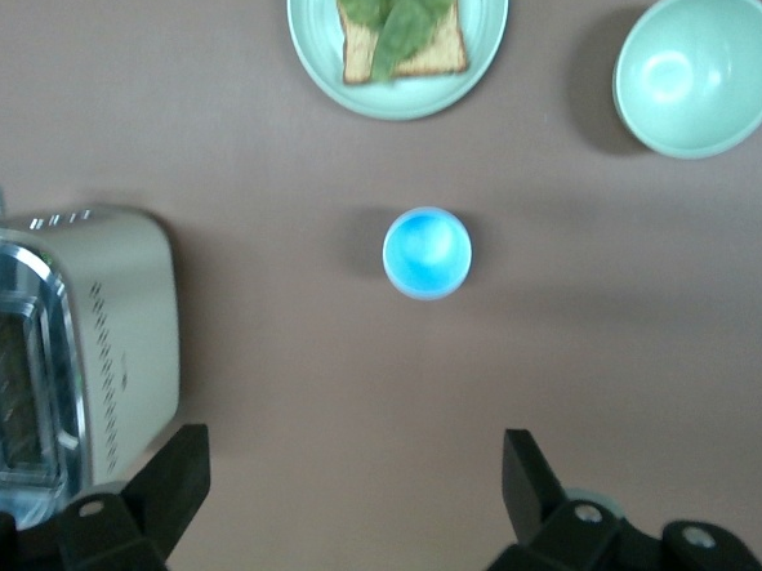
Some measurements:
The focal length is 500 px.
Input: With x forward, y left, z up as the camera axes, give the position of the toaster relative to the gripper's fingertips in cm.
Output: (21.0, 22.5, 3.2)
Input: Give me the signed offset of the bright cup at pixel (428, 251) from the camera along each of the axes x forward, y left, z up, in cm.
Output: (51.0, -4.1, 1.6)
